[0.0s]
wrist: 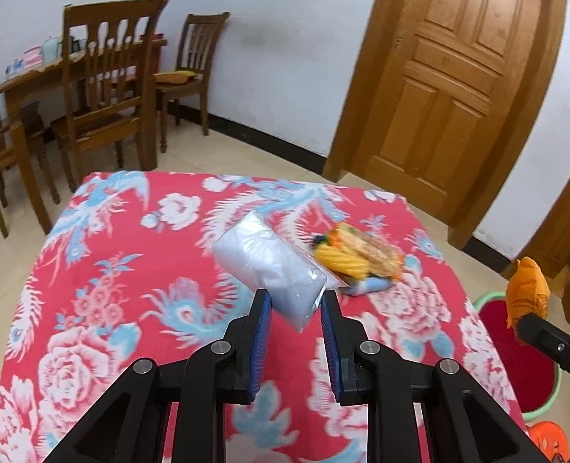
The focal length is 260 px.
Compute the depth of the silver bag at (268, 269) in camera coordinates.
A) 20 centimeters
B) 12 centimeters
B)

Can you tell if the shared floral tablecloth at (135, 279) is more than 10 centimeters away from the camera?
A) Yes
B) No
A)

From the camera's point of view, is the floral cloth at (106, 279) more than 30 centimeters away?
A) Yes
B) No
B)

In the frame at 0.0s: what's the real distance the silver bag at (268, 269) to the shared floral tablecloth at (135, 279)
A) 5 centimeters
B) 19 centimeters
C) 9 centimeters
B)

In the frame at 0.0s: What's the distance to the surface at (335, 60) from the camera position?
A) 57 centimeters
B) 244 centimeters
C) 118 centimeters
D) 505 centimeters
C)

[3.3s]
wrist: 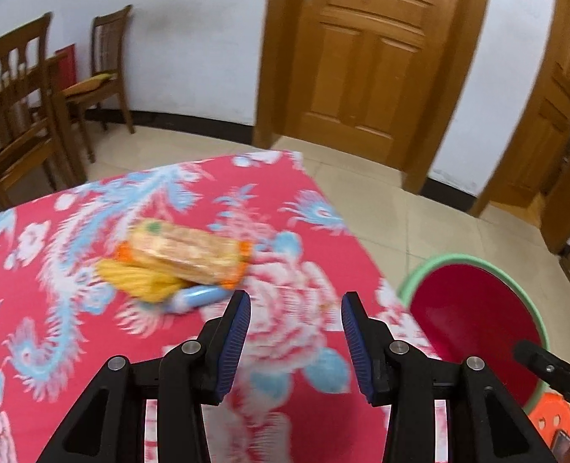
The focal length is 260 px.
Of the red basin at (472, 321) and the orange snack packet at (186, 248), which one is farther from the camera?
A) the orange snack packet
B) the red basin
B)

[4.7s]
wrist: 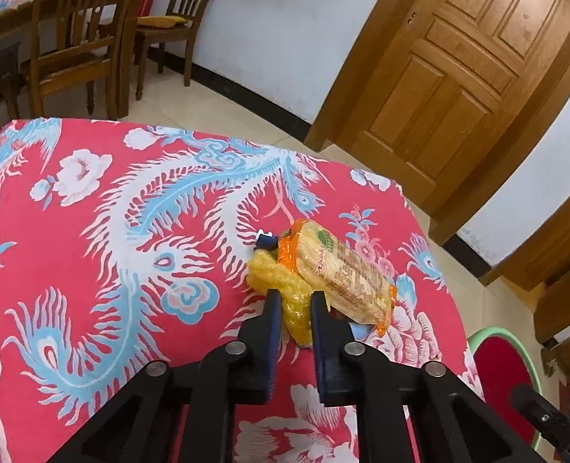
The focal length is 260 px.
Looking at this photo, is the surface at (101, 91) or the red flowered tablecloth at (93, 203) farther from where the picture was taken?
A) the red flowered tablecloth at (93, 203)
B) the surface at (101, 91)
B)

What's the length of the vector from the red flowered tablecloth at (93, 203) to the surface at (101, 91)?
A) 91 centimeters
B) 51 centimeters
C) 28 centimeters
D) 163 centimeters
D)

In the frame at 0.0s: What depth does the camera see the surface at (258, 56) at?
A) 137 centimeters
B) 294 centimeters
A)

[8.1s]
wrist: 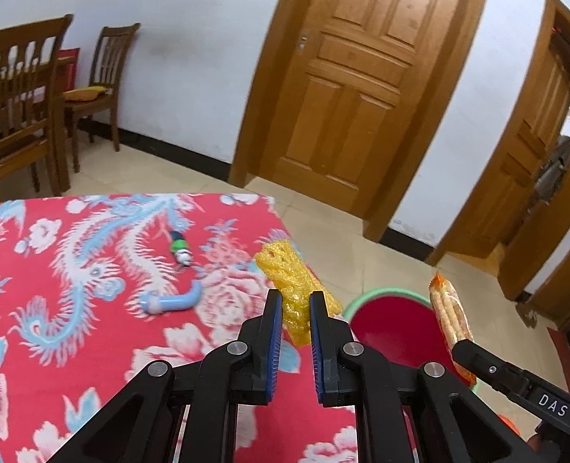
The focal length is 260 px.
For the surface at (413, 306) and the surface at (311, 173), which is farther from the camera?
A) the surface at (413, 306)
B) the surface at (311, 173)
B)

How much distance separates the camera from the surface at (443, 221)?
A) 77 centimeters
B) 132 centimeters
B)

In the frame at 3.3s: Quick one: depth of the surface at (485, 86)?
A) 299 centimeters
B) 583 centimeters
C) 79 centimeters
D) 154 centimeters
C)

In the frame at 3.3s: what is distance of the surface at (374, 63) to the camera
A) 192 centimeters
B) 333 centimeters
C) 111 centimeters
C)

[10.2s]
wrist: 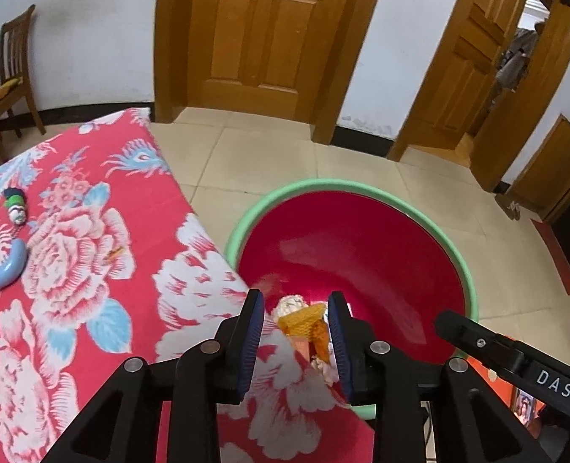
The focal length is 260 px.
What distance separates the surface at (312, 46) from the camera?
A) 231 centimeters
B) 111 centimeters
B)

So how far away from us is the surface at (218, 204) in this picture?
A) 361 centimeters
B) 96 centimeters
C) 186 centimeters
B)

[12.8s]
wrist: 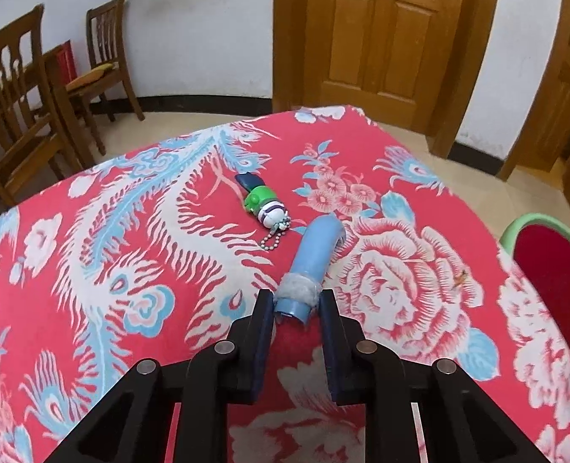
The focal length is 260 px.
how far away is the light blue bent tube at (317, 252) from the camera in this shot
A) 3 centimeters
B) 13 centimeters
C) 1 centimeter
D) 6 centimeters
B)

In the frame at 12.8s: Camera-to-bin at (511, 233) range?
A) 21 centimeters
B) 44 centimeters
A)

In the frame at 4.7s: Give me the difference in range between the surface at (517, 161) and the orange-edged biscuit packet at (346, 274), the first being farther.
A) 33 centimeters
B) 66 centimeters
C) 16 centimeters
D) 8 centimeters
B)

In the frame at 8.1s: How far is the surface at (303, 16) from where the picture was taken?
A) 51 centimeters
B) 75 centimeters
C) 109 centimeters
C)

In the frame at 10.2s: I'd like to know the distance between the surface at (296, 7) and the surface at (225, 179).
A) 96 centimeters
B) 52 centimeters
A)

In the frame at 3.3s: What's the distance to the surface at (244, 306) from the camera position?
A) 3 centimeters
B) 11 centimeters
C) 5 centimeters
B)

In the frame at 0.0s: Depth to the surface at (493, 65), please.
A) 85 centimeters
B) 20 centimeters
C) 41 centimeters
A)

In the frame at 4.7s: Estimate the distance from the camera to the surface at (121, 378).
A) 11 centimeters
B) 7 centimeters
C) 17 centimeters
A)

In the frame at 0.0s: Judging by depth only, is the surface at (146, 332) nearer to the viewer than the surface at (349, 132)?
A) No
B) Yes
B)

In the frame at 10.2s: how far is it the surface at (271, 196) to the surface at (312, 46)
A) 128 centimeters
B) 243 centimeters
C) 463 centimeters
A)

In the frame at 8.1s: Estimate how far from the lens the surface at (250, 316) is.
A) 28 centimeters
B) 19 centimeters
A)

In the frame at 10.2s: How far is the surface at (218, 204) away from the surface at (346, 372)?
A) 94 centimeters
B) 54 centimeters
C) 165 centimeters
A)

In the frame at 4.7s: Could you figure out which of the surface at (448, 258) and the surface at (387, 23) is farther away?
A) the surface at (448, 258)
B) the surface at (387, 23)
A)

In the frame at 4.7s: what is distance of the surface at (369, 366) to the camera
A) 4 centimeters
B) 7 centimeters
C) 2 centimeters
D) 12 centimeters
B)

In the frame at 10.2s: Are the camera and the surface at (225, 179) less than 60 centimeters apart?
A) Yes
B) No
B)

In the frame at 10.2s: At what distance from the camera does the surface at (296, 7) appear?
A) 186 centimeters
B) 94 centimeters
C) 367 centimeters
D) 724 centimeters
B)

